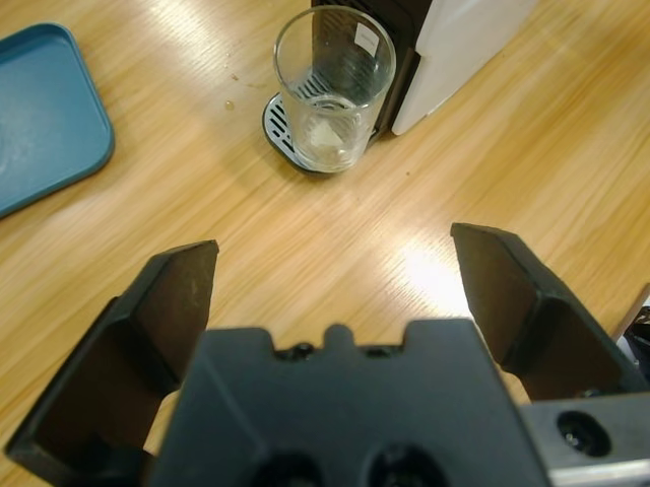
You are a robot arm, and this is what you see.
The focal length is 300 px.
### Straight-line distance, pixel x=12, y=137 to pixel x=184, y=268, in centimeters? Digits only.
31.2

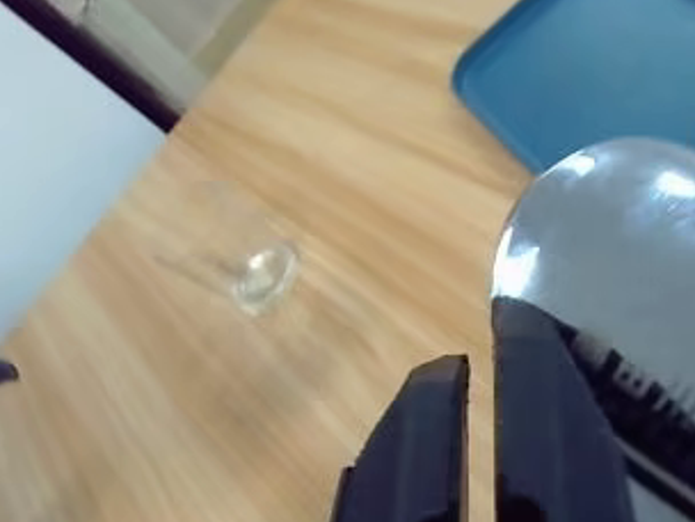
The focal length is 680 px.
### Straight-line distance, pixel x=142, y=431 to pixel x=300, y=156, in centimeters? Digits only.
27.5

